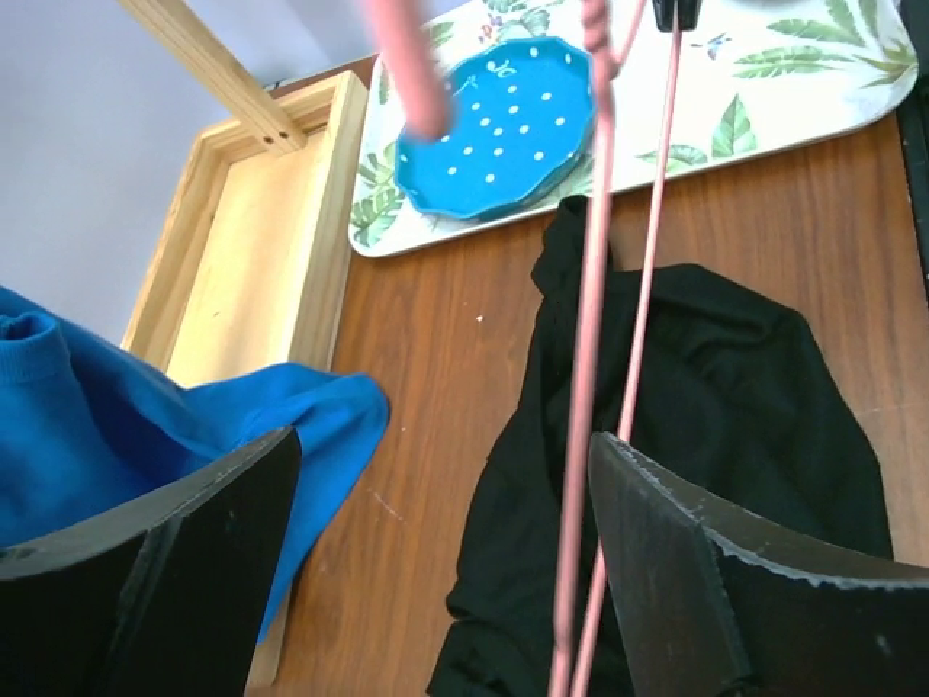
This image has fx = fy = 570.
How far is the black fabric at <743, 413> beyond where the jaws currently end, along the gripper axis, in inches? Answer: Around 4.0 in forward.
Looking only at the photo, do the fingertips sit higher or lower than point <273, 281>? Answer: In the photo, the fingertips appear lower than point <273, 281>.
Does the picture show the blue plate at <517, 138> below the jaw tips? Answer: No.
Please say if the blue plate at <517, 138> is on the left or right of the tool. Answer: Right, that's it.
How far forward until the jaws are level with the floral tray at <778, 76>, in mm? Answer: Approximately 344 mm.
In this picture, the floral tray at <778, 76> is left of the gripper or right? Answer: Right, I think.
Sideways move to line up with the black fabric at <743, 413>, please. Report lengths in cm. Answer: From here, 15.9 cm to the right.
